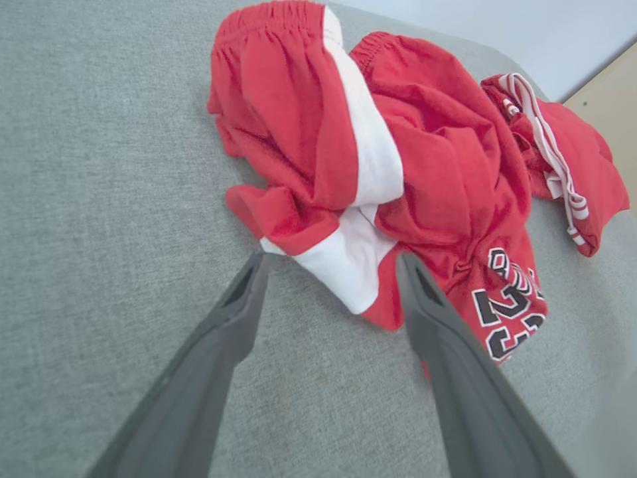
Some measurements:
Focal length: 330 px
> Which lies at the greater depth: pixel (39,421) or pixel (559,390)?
Pixel (559,390)
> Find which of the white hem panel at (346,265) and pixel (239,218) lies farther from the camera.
Pixel (239,218)
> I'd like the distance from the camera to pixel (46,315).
11.3 cm
